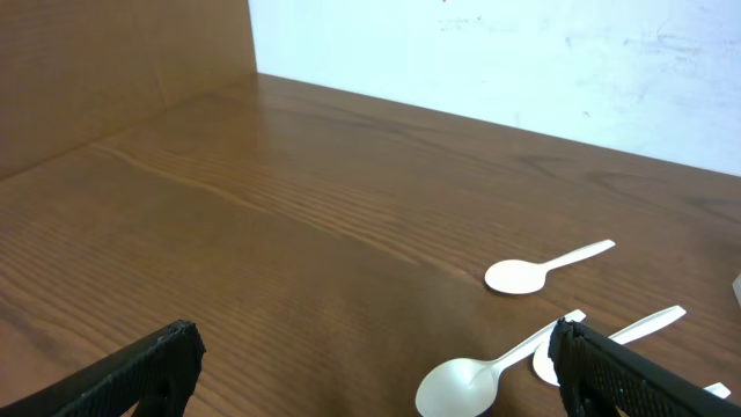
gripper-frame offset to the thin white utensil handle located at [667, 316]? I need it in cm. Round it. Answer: The gripper should go 24 centimeters right, 14 centimeters down and 16 centimeters forward.
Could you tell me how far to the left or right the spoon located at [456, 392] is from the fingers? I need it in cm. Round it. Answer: Around 5 centimeters right.
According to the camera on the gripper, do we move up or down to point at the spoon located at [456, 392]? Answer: Down in the wrist-cam view.
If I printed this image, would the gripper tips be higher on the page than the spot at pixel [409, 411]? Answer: Yes.
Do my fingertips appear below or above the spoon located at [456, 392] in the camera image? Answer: In the camera image, the fingertips are above the spoon located at [456, 392].
